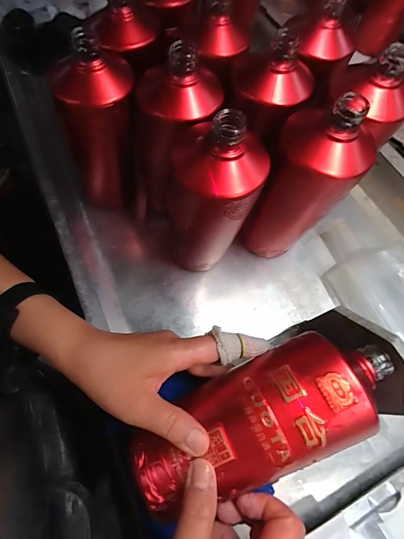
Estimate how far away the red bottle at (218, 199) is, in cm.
32.1
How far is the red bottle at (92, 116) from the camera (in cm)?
35.9
